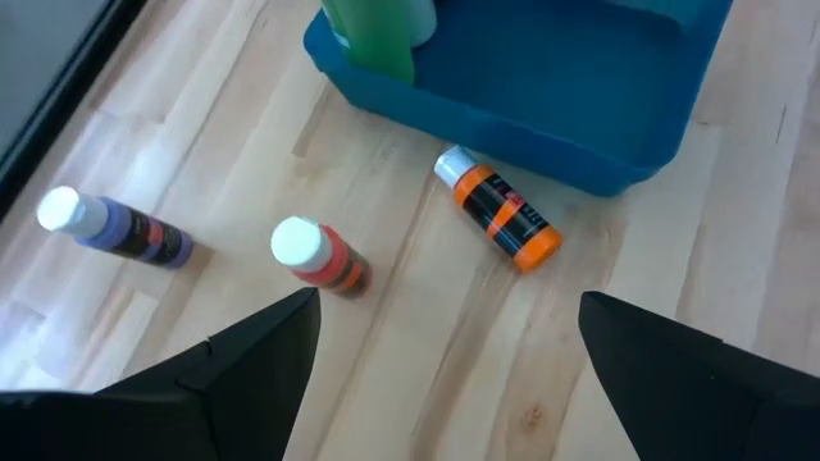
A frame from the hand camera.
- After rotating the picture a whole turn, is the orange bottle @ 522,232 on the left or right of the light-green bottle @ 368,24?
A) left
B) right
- B
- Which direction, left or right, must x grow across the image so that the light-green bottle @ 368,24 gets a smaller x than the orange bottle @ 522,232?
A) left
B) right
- B
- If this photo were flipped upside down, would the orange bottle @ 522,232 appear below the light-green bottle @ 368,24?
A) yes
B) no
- B
